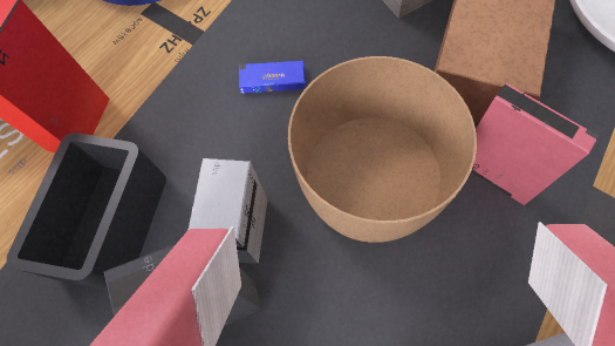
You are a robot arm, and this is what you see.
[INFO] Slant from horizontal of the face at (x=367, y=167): 0°
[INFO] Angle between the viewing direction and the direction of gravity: 25°
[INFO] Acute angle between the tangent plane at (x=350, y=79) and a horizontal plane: 88°
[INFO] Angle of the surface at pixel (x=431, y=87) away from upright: 1°
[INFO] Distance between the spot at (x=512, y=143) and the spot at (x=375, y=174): 3.8 in
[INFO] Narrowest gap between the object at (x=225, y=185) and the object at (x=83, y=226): 1.9 in
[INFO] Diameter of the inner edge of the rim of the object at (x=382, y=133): 4.3 in
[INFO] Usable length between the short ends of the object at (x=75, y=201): 3.0 in
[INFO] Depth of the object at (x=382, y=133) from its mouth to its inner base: 2.4 in
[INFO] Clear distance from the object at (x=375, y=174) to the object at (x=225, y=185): 0.9 in
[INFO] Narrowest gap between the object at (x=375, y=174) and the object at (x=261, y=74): 1.6 in
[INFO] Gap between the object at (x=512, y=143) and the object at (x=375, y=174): 0.3 in
